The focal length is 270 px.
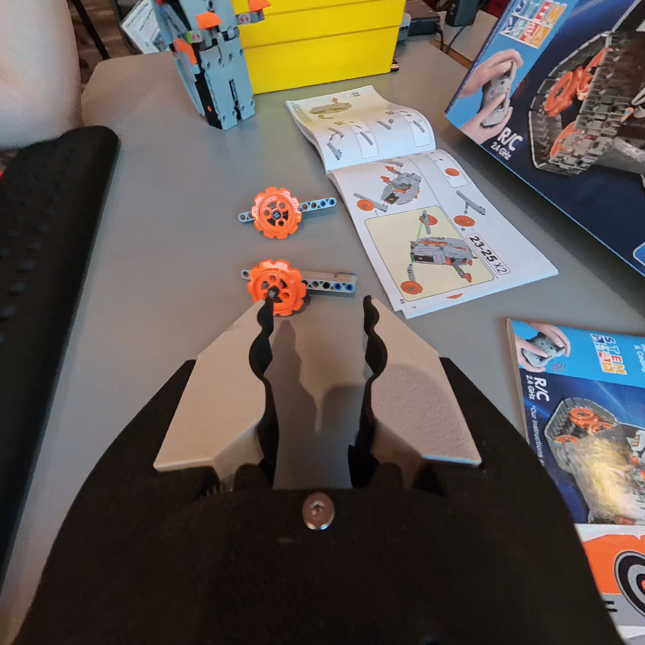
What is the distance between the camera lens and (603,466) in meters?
0.14

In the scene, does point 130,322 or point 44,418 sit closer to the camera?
point 44,418

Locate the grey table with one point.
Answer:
(167, 209)

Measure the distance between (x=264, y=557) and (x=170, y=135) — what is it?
1.455ft

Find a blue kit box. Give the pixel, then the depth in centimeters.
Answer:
(572,104), 19.4 centimeters

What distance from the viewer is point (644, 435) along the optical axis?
140 millimetres

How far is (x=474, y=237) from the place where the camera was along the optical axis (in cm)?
22.3

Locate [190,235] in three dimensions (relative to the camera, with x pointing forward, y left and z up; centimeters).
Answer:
(24.3, 11.8, 7.8)

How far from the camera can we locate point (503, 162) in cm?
23.8

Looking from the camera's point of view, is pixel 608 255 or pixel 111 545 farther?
pixel 608 255

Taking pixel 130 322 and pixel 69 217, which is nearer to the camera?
pixel 130 322

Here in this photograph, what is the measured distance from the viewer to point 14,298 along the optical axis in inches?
7.35

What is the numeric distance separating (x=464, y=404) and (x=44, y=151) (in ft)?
1.47

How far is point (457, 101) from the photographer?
27.4cm

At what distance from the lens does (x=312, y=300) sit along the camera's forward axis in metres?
0.20

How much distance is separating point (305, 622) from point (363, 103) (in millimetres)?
457

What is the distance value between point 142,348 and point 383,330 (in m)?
0.17

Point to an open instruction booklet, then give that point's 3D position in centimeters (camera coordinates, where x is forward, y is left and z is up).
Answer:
(419, 209), at (24.0, -8.6, 10.0)

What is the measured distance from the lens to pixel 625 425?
14.3cm

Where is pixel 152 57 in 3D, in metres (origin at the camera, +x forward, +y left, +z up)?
(0.494, 0.311, 0.484)
